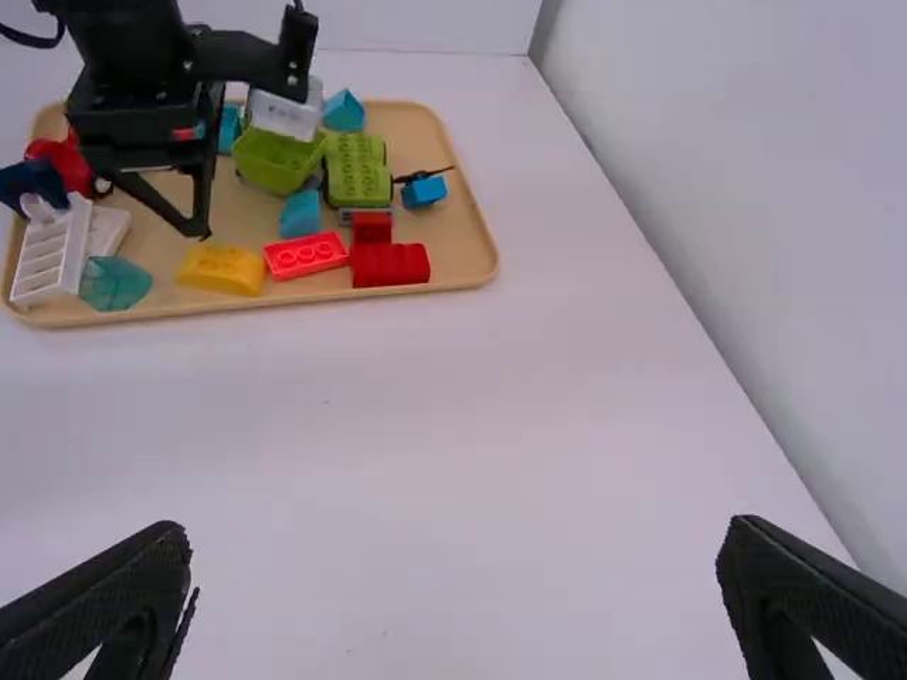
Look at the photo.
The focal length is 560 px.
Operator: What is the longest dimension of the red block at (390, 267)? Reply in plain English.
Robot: About 6.3 centimetres.
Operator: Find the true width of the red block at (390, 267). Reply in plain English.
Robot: Approximately 3.4 centimetres.
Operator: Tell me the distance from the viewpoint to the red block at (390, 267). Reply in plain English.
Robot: The depth is 45.4 centimetres.
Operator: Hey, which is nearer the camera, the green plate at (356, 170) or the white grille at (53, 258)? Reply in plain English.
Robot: The nearer one is the white grille.
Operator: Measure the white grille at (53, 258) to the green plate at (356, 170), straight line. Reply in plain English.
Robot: It comes to 25.0 centimetres.
